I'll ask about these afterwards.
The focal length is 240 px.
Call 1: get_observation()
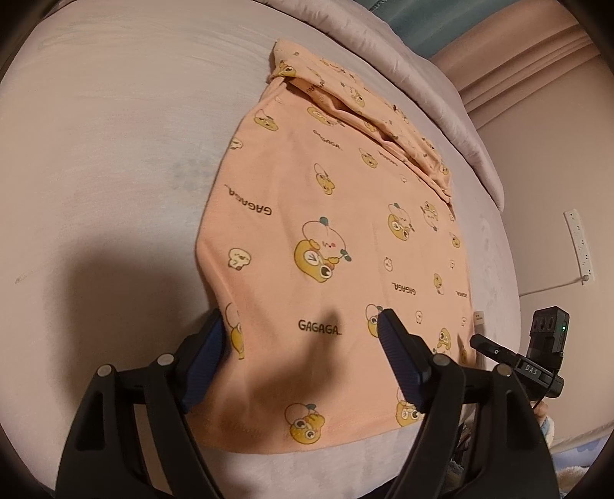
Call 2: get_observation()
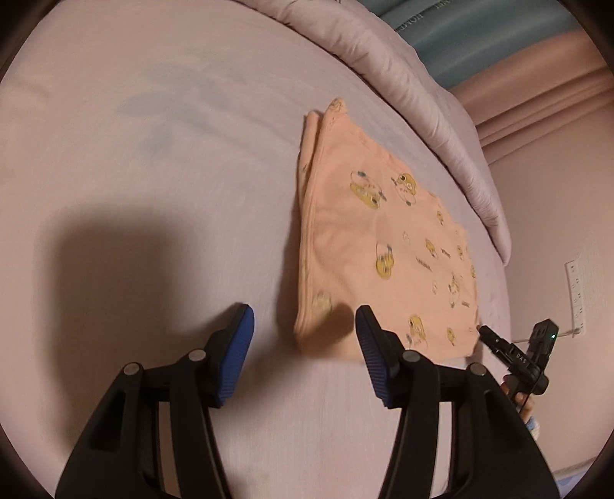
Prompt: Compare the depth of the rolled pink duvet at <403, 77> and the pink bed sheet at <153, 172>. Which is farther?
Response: It's the rolled pink duvet.

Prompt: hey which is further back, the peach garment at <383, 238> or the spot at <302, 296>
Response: The peach garment at <383, 238> is the more distant one.

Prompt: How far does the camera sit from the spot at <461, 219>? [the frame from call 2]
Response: Maybe 17.6 inches.

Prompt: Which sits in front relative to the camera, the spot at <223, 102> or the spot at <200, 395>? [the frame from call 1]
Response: The spot at <200, 395> sits closer.

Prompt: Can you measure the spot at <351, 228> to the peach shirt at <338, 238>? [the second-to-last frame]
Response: It comes to 0.8 inches.

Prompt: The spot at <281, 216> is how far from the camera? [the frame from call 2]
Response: I'd estimate 5.9 inches.

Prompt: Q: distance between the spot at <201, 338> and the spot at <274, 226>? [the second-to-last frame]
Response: Around 3.1 inches, point to point.

